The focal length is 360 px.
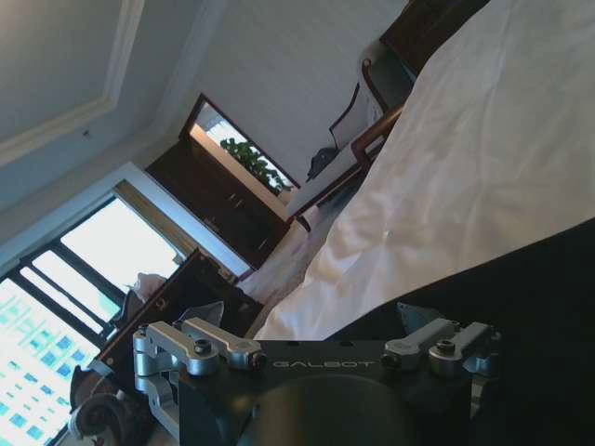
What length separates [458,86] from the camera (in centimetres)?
72.2

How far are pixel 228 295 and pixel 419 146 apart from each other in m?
2.996

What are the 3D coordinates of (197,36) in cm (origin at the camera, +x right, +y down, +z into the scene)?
(-104.5, -209.2, 397.4)

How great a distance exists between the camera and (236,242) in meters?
4.983

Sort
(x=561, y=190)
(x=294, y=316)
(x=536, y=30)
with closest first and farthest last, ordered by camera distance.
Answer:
1. (x=561, y=190)
2. (x=294, y=316)
3. (x=536, y=30)

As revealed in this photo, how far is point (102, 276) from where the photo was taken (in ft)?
15.230

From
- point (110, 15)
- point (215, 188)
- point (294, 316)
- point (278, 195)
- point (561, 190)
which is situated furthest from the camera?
point (278, 195)

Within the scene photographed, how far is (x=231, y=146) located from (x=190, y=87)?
3.675ft

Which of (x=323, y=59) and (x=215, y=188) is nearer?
(x=323, y=59)

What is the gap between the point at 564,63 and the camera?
1.358 ft

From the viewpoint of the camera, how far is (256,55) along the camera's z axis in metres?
3.890

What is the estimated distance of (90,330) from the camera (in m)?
4.382

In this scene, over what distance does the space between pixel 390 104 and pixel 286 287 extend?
1745 millimetres

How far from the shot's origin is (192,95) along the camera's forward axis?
15.071ft

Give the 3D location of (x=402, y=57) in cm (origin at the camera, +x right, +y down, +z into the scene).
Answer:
(85.9, -133.5, 284.2)

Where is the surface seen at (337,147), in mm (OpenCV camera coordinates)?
(493, -886, 4056)

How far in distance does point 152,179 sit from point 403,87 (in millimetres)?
3260

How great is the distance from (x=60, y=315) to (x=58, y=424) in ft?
3.819

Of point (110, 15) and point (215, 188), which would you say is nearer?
point (110, 15)

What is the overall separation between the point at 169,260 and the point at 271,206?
1651mm

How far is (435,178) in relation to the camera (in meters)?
0.472

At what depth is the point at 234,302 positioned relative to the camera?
3.451 metres

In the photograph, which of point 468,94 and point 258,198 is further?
point 258,198
